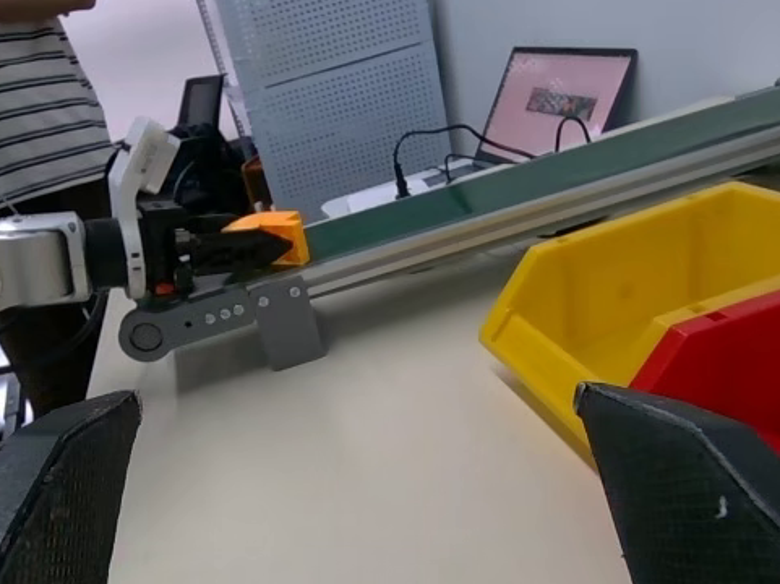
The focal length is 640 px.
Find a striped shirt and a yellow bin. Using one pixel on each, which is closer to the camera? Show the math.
Striped shirt: pixel (5, 91), depth ≈ 91.3 cm
Yellow bin: pixel (597, 294), depth ≈ 38.0 cm
Depths: 38.0 < 91.3
Answer: yellow bin
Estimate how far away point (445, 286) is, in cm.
52.5
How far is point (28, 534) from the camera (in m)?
0.064
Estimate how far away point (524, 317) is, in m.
0.375
